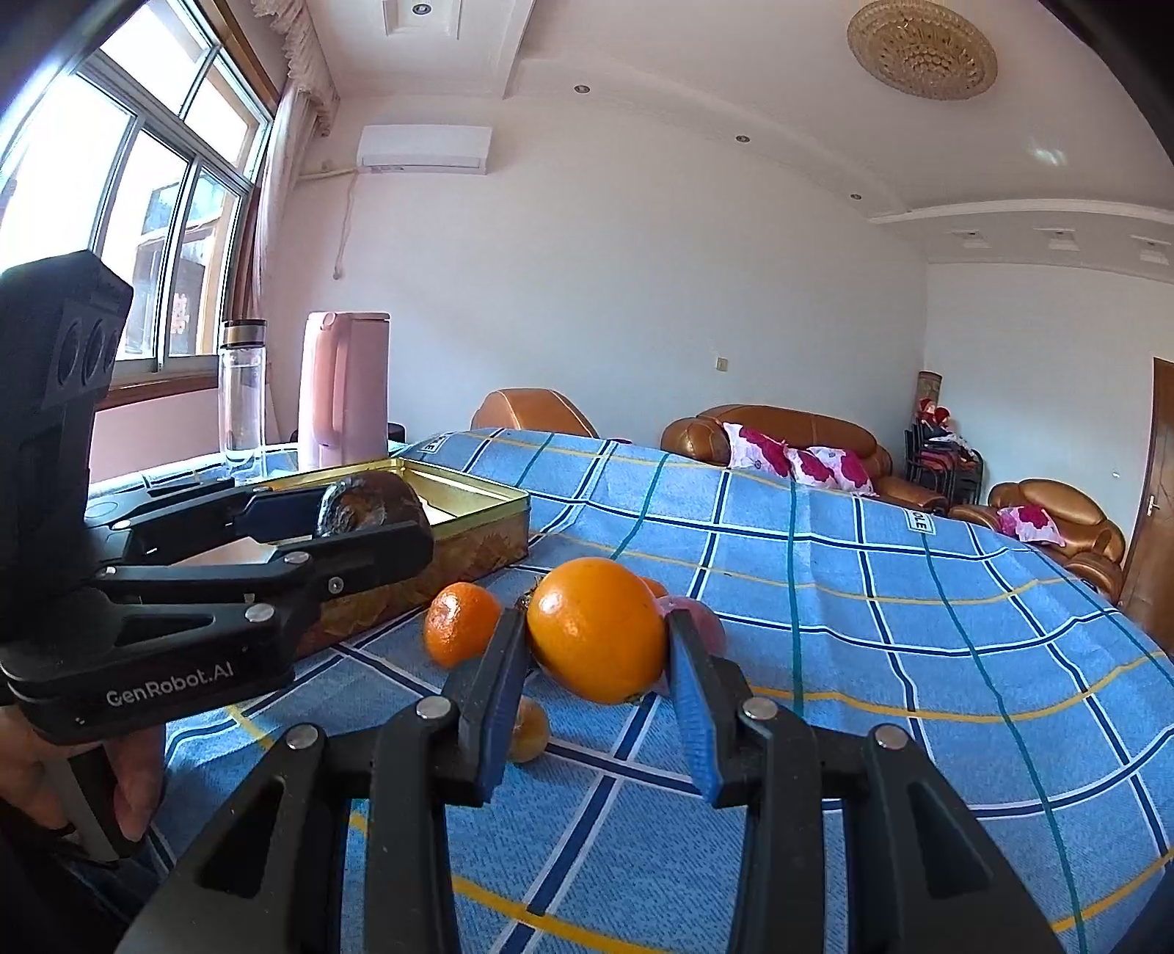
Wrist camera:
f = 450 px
**In the picture, is the round orange at (596,630) further left or further right than the blue checked desk cloth at (880,624)?**
Left.

**The round orange at (596,630) is the goal; which way does the blue checked desk cloth at (880,624) move relative to the camera: farther or closer?**
Closer.

**Hey, quick question: would the round orange at (596,630) be too wide for the gripper if the fingers open to 5 cm?**
No.

